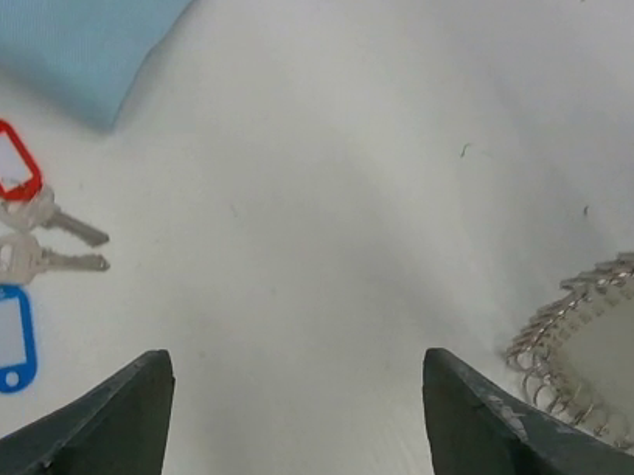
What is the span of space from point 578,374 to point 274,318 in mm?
132

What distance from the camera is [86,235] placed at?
0.278 metres

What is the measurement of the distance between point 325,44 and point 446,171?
0.308ft

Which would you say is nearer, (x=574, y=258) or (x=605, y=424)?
(x=605, y=424)

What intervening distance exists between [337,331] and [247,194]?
7.9 centimetres

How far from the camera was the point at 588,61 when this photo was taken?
0.344 metres

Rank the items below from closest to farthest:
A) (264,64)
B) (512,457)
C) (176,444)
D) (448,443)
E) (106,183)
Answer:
1. (512,457)
2. (448,443)
3. (176,444)
4. (106,183)
5. (264,64)

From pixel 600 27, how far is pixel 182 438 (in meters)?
0.315

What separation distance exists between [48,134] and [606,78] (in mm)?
295

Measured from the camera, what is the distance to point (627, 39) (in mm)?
352

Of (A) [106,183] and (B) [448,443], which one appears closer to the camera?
(B) [448,443]

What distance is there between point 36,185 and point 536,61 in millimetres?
267

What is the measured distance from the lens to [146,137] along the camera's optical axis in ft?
0.981

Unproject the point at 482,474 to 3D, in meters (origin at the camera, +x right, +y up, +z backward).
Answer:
(0.027, -0.039, -0.097)

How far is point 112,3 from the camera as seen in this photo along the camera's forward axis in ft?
0.960

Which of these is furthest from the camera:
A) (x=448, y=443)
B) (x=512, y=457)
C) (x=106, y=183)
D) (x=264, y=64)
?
(x=264, y=64)

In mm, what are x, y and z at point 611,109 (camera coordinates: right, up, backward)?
(159, 69, -334)

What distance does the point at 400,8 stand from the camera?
342 millimetres

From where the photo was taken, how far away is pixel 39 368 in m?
0.255

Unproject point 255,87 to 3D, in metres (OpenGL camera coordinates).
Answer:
(-0.031, 0.076, -0.315)

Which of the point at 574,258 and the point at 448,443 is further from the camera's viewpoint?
the point at 574,258

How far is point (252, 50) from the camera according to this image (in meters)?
0.323

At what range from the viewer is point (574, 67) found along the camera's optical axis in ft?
1.119
